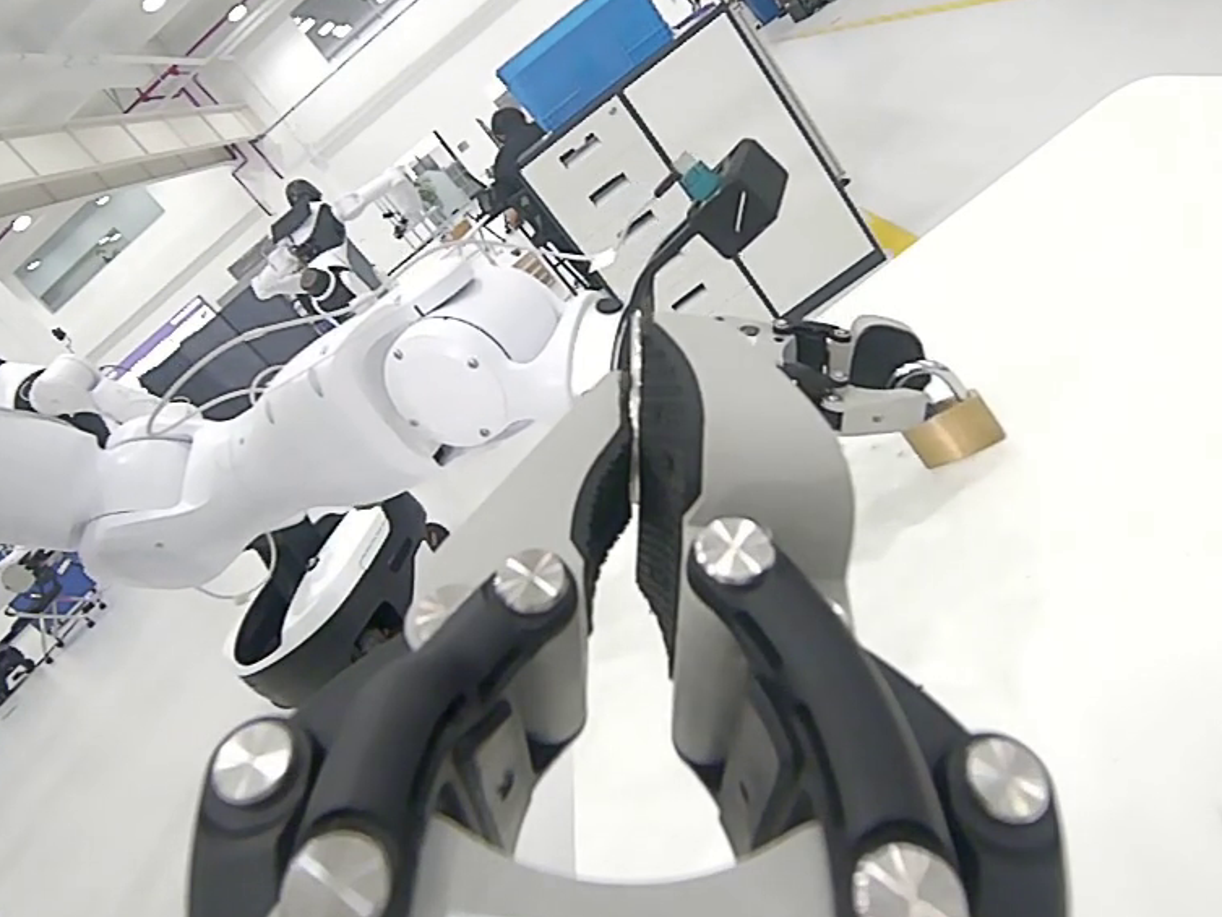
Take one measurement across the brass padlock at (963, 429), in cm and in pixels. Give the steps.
Physical span ≈ 4.2 cm
Endpoints: (920, 458), (990, 412)
Span in pixels = √((990 − 920)² + (458 − 412)²) = 84 px
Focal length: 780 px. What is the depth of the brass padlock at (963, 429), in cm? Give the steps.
Depth = focal length × physical span / span in pixels = 780 × 4.2 / 84 = 39.0 cm
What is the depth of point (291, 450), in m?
0.49
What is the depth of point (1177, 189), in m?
0.46
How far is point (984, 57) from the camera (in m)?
3.22
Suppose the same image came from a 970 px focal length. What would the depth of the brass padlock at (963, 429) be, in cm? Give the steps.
Depth = focal length × physical span / span in pixels = 970 × 4.2 / 84 = 48.5 cm
